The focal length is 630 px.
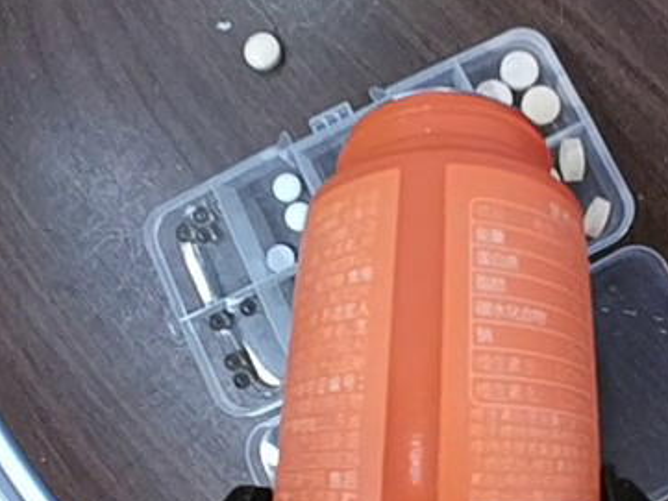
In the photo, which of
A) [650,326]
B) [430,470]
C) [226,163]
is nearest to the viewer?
[430,470]

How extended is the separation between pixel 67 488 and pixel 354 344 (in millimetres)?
168

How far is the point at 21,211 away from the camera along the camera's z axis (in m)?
0.205

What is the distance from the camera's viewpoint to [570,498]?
7.5cm

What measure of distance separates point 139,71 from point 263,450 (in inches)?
5.02

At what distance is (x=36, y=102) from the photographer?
8.09 inches

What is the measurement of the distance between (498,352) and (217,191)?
0.405ft

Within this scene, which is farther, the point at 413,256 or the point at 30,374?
the point at 30,374

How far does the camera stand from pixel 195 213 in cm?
18.9

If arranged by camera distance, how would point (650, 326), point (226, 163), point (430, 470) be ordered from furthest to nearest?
point (226, 163) > point (650, 326) > point (430, 470)

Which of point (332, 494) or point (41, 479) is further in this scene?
point (41, 479)

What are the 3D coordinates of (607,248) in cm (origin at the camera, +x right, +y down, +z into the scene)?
(7.8, 0.1, 16.8)

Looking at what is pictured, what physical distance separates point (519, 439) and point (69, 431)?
0.174 meters

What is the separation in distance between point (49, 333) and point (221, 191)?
8.2 cm

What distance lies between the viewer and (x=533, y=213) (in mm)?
90

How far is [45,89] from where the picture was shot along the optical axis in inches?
8.07

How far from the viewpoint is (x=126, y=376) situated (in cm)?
19.5

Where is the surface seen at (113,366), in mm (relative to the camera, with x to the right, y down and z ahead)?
(-72, 39, 196)

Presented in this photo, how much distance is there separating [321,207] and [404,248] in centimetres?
2.0

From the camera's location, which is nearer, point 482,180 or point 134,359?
point 482,180

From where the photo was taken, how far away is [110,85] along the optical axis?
20.0cm

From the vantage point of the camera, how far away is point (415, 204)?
0.090 m

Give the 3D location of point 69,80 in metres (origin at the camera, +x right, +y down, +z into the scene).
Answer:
(-0.095, -0.057, 0.203)
